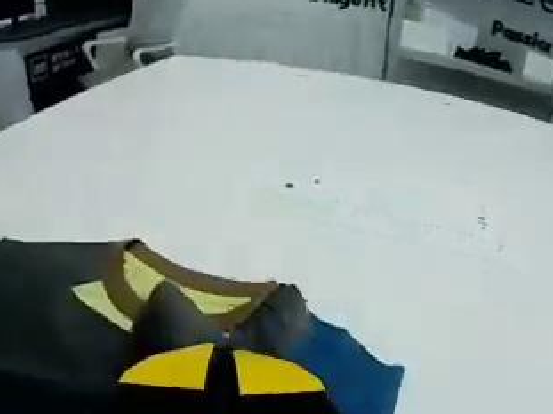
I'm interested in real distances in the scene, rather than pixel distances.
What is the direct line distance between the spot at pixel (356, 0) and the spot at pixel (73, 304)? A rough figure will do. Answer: 253 centimetres
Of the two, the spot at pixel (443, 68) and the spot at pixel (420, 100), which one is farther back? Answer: the spot at pixel (443, 68)
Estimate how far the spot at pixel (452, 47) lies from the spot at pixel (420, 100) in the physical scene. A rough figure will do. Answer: 137 centimetres
